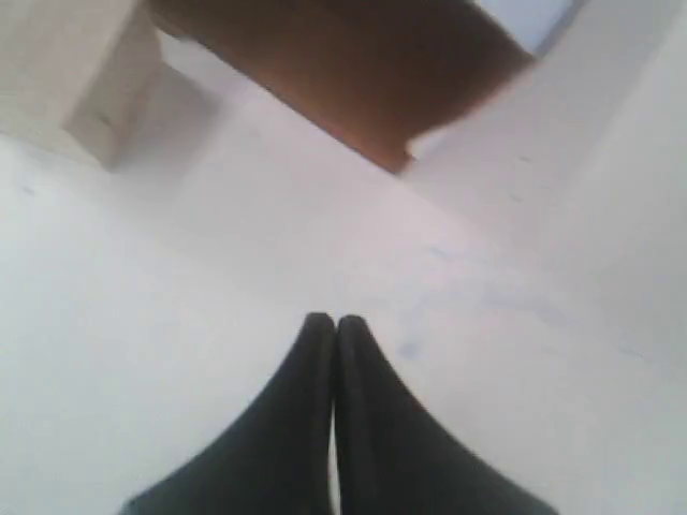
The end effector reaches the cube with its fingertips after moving 97 millimeters to the left, 64 millimeters up and 104 millimeters forward.
